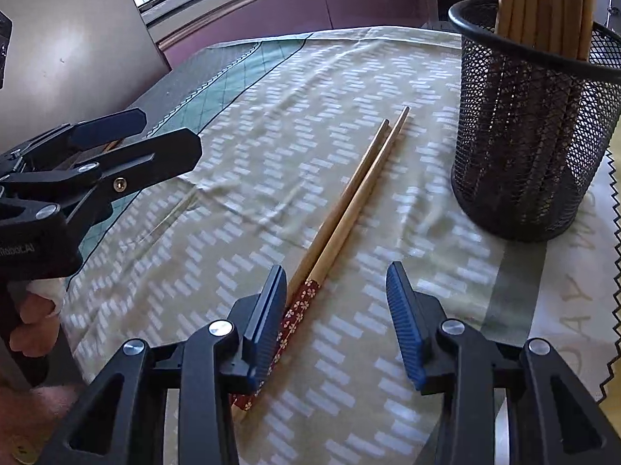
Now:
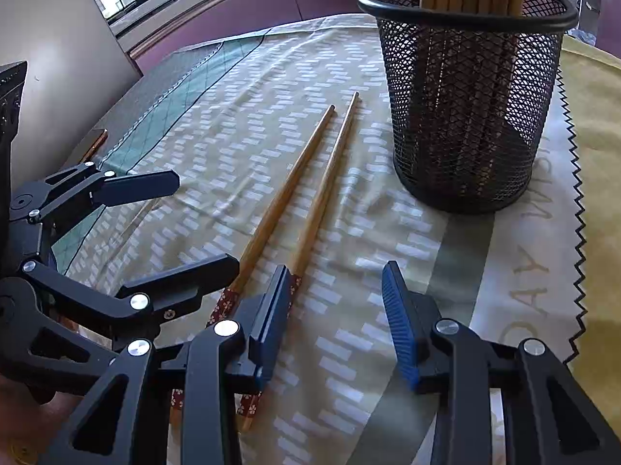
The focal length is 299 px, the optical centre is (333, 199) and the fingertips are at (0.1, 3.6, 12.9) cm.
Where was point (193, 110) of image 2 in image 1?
[232, 109]
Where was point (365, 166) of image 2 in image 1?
[424, 186]
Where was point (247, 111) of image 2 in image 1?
[292, 116]
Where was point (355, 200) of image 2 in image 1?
[416, 220]
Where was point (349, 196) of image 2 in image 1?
[409, 215]
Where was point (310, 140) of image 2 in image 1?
[366, 153]
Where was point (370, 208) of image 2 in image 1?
[431, 229]
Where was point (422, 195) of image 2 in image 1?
[482, 220]
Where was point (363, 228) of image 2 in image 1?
[424, 250]
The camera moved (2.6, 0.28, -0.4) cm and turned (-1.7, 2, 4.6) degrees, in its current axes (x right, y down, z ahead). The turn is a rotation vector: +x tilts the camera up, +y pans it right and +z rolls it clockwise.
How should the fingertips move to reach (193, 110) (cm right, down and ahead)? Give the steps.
Match in image 1: (232, 109)
Lens distortion: too large to triangulate
Estimated depth ≈ 27.2 cm
Right of the camera ≈ -14.3 cm
Down from the camera ≈ -9.1 cm
Offset = (right, down, depth) - fingertips = (-14.3, -9.1, 27.2) - (0.1, 3.6, 12.9) = (-14.4, -12.7, 14.3) cm
Would the fingertips close on that exact spot? no
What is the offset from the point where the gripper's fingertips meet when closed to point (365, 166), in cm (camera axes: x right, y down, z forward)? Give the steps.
Match in image 1: (424, 186)
Lens distortion: small
Without the rotation = (424, 186) rotated by (1.7, -2, -4.6) degrees = (411, 170)
Shift in x = 411 - 365 = 46 px
Pixels from centre = 411 - 333 = 78 px
Depth = (focal length * move right - pixels from centre * move ahead) / shift = (299 * 2.6 - 78 * (-0.4)) / 46 = (777.4 - (-31.2)) / 46 = 808.6 / 46 = 17.6 cm
Right of the camera = (x - centre x) * depth / focal length = (365 - 333) * 17.6 / 299 = 1.9 cm
Down from the camera = (y - centre y) * depth / focal length = (166 - 199) * 17.6 / 299 = -1.9 cm
Offset = (right, down, depth) - fingertips = (1.9, -1.9, 17.6) - (0.1, 3.6, 12.9) = (1.8, -5.5, 4.7) cm
Would the fingertips close on that exact spot? no
